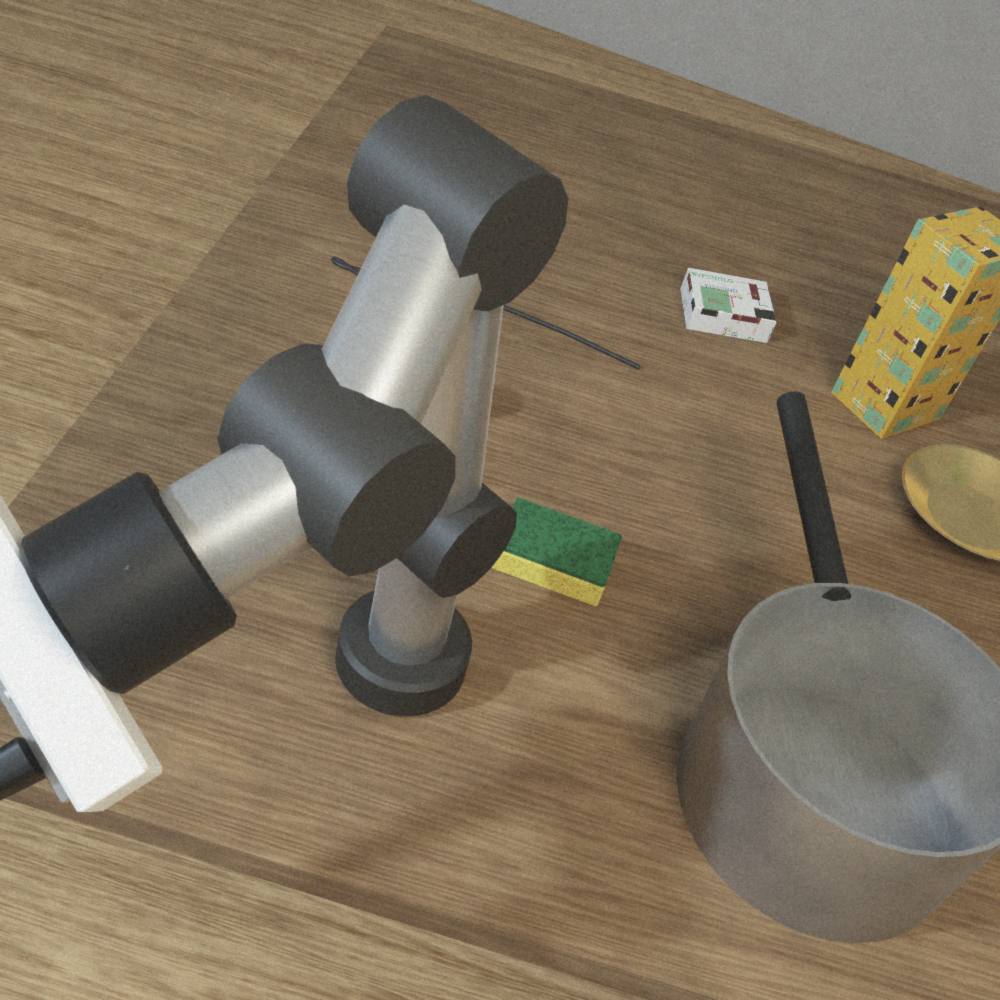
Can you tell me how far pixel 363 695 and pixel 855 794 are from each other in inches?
13.52

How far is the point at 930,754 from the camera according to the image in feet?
2.730

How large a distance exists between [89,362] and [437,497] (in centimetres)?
196.8

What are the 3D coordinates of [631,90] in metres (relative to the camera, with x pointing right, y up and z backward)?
(0.403, 1.256, -3.637)

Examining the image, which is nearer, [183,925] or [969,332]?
[969,332]

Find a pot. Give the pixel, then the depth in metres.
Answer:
(845, 742), 0.844 metres

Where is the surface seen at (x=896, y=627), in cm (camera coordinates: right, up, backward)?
(27.1, -8.7, -81.1)

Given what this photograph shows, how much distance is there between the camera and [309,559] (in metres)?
0.874

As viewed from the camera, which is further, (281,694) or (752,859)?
(281,694)

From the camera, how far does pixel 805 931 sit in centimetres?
73.4

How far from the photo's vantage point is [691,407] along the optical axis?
109.2cm

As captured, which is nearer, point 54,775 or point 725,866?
point 54,775

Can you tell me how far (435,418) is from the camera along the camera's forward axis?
24.21 inches

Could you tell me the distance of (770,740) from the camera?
833 mm

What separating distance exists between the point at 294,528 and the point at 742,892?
1.389 feet

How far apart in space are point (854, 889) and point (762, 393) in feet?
1.803

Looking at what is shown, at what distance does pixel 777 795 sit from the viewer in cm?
67.9

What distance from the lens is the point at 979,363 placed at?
124.1 centimetres
